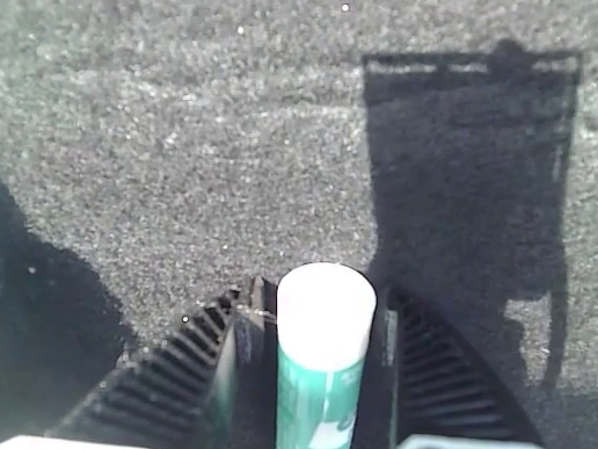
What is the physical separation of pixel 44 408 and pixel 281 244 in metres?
0.099

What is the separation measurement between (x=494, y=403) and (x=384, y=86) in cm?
5.9

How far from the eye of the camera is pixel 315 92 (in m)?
0.100

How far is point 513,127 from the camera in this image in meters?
0.101

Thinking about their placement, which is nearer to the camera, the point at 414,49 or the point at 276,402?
the point at 414,49

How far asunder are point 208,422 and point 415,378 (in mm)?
39

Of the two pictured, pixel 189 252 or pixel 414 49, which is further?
pixel 189 252

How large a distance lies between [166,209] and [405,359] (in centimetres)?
6.0

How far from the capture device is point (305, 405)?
119 millimetres

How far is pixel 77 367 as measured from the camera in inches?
5.87

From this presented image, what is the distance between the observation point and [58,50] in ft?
0.323

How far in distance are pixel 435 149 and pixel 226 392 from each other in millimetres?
65

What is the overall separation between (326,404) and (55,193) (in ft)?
0.252

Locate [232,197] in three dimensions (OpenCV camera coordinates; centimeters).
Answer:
(-1.5, -0.6, 11.4)

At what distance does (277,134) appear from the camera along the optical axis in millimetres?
105

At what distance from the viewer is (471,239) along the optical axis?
4.57 inches

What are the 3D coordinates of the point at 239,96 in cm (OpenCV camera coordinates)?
(-1.2, -2.5, 10.1)

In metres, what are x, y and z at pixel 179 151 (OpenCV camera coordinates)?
(-0.025, -0.015, 0.109)

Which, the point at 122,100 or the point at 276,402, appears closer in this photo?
the point at 122,100

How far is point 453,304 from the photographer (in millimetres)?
127

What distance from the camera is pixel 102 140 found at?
4.28 inches
